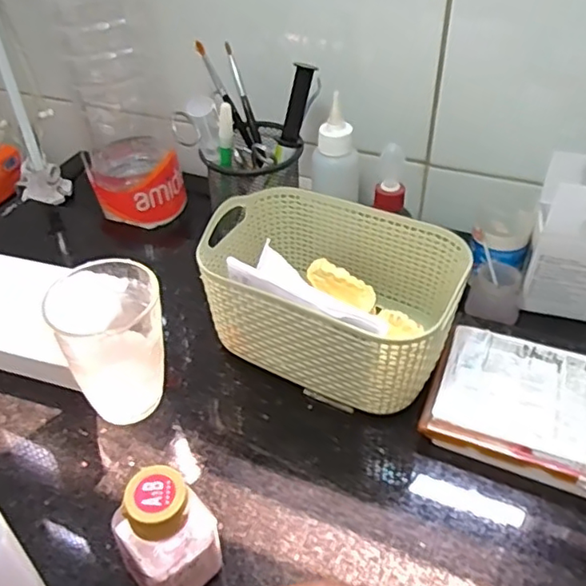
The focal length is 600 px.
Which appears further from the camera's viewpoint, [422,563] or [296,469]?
[296,469]

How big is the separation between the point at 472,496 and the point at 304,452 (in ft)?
0.324

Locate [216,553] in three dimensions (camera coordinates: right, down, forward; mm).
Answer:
(-39, 131, 309)

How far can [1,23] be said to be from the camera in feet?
1.617

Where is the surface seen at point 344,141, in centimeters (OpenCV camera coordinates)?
(4.2, -12.3, 48.0)

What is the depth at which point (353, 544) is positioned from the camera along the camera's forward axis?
0.338 meters

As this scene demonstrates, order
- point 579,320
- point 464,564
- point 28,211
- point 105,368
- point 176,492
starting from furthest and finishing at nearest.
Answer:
point 28,211 → point 579,320 → point 105,368 → point 464,564 → point 176,492

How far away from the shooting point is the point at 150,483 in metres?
0.283

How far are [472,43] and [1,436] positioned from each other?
623 mm

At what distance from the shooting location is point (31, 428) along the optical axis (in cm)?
39.1

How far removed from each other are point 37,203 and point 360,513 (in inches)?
18.18

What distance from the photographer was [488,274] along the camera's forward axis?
0.481 m

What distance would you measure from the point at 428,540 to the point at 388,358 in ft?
0.324

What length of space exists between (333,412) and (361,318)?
0.084 meters

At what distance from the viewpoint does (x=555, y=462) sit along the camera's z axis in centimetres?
35.3

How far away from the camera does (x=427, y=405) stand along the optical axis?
0.385 m

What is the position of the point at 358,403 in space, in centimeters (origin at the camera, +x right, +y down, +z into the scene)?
(4.1, 6.9, 38.7)

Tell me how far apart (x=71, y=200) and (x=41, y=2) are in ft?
0.712

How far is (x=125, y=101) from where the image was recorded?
0.560m

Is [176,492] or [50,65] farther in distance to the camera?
[50,65]

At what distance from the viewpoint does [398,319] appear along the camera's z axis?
16.50 inches

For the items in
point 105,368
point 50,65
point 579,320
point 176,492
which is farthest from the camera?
point 50,65

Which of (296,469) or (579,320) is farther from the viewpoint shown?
(579,320)
